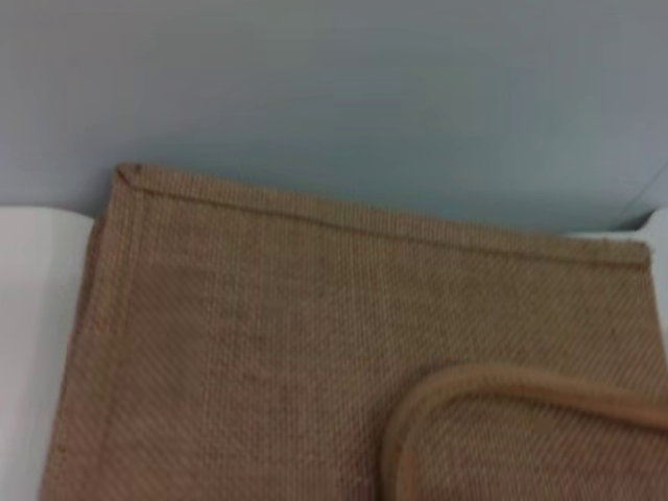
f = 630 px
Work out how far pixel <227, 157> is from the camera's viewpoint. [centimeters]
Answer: approx. 44.7 cm
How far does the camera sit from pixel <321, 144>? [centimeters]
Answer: approx. 44.7 cm
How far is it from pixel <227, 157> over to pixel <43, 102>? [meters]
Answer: approx. 0.119 m
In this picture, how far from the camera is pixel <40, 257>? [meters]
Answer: approx. 0.446 m
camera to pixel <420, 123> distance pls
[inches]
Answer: approx. 17.4 in
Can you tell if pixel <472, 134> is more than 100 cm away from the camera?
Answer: nope
